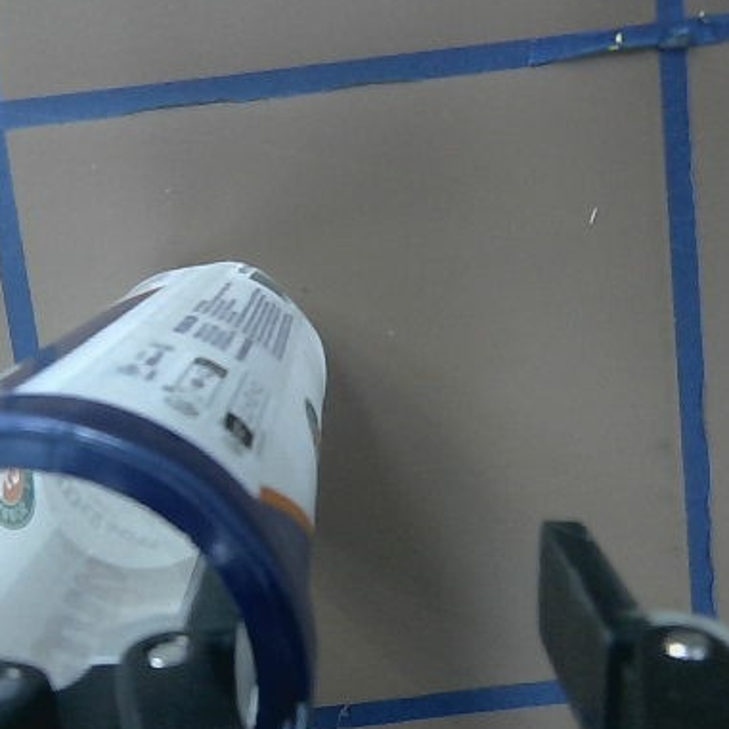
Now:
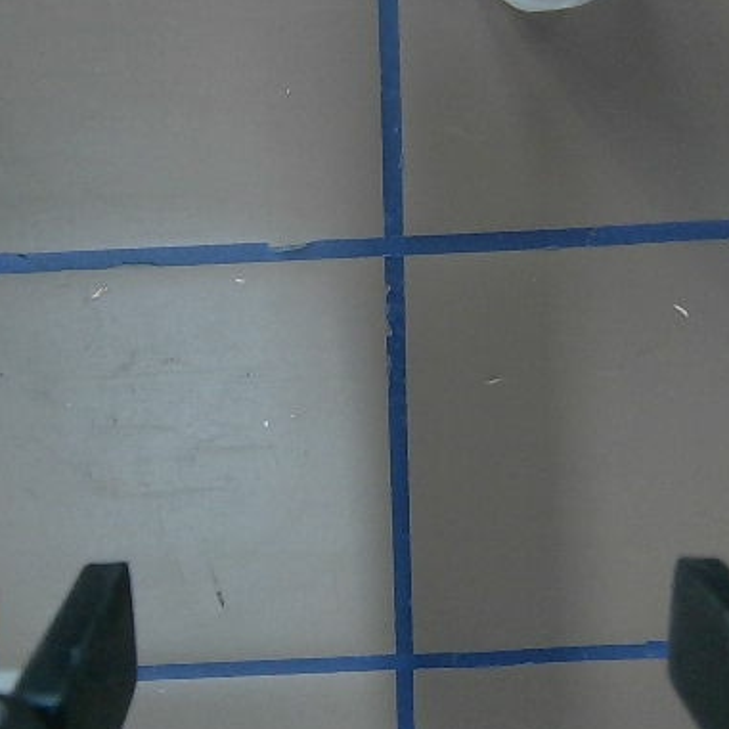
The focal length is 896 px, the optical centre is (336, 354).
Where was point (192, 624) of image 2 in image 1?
out of view
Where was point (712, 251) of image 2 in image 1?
[506, 726]
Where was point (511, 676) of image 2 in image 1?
out of view
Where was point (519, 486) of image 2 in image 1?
out of view
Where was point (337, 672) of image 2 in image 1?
out of view
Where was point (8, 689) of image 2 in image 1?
on the gripper
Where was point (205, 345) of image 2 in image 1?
out of view
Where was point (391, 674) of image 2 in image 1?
out of view
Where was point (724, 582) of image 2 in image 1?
on the gripper
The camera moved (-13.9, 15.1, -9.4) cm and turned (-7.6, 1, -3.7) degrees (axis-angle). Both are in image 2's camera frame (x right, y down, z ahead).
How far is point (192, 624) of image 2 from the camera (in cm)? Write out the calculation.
In image 1: out of view, so can't triangulate
Depth ≈ 50.5 cm
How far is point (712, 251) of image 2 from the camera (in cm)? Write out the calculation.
In image 1: (506, 726)
Lens distortion: small
With the camera's turn undone = (506, 726) rotated by (7.6, -1, 3.7) degrees = (463, 601)
Shift in y = 601 − 251 = 350 px
Pixels from centre = 601 − 354 = 247 px
Depth = (focal length × move down − pixels from centre × move ahead) / shift = (896 × 15.1 − 247 × (-9.4)) / 350 = (13529.6 − (-2321.8)) / 350 = 15851.4 / 350 = 45.3 cm
